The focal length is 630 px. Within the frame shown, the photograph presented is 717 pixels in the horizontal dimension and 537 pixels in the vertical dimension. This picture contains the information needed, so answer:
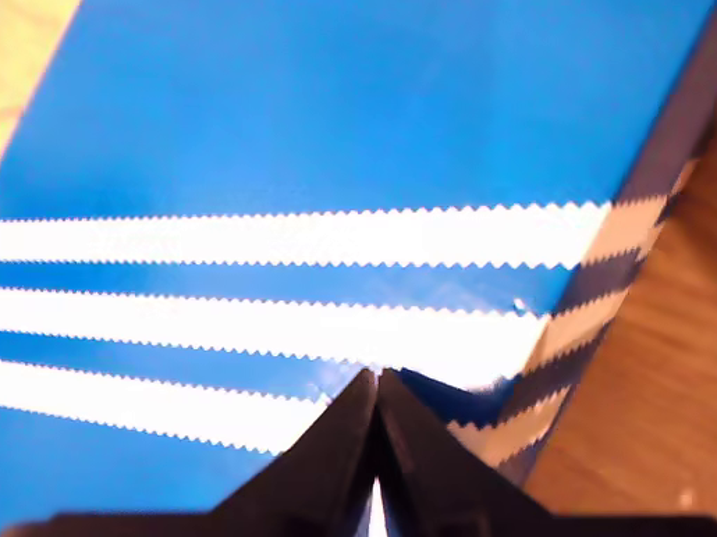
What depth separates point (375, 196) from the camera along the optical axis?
14.8 centimetres

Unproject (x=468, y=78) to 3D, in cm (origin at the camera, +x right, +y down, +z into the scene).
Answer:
(2.5, -4.3, 14.2)

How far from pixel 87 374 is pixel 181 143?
0.070 meters

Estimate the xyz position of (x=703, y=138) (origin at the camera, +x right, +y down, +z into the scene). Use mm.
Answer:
(121, -46, 221)

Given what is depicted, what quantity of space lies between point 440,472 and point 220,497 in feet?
0.261

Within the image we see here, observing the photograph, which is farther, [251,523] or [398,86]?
[398,86]

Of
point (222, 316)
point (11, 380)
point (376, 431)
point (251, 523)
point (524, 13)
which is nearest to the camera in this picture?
point (251, 523)

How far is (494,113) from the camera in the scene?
0.452 feet

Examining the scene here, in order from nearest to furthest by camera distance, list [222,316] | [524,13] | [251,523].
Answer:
[251,523]
[524,13]
[222,316]

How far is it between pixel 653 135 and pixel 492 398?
0.201 feet

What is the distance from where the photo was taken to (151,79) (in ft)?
0.629

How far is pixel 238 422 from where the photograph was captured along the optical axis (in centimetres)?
15.3

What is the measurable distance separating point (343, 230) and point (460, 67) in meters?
0.046

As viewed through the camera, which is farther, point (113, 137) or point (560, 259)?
point (113, 137)

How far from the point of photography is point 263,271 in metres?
0.158

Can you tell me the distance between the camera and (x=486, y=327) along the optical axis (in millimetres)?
129

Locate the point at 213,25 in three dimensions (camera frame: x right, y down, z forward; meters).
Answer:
(-0.042, -0.071, 0.184)

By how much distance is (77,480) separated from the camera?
0.173m

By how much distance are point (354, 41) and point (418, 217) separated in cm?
5.2

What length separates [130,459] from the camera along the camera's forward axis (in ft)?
0.546

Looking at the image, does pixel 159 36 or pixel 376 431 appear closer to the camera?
pixel 376 431

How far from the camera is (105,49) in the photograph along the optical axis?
20.5 cm

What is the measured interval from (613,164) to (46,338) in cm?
16.2
